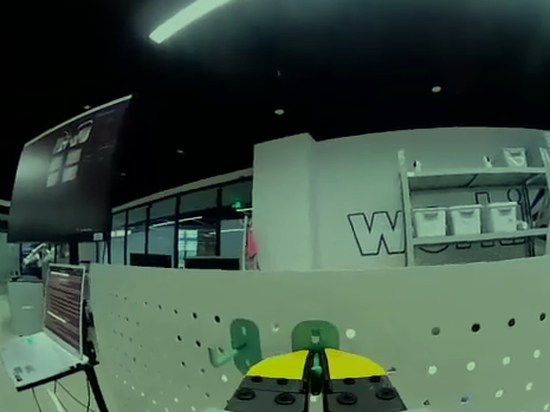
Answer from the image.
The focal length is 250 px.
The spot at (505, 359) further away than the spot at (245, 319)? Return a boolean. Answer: False
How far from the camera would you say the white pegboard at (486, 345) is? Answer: 0.09 m.
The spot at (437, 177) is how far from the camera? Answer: 1.83 m.
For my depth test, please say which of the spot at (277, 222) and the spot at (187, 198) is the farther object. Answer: The spot at (187, 198).
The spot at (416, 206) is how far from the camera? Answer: 2.29 m.
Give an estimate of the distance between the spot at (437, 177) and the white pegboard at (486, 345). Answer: 2.18 m.
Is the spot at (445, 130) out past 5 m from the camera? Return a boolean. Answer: False
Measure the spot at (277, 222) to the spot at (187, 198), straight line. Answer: 2.27 m.
